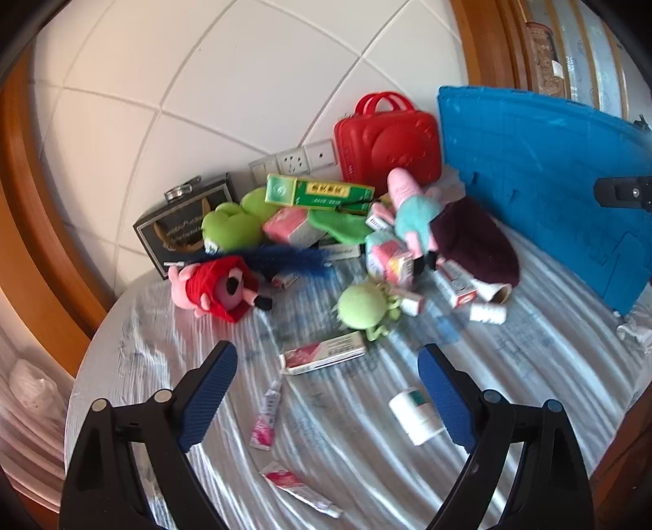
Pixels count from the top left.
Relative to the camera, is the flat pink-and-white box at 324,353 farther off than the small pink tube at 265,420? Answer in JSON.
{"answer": true}

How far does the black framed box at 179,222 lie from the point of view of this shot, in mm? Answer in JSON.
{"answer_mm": 523}

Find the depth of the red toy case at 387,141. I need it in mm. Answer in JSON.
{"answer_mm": 550}

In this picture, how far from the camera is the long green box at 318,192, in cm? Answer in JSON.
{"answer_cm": 42.7}

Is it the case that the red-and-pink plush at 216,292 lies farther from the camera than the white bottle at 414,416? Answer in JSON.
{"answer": true}

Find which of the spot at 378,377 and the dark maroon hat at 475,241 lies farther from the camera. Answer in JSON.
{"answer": "dark maroon hat at 475,241"}

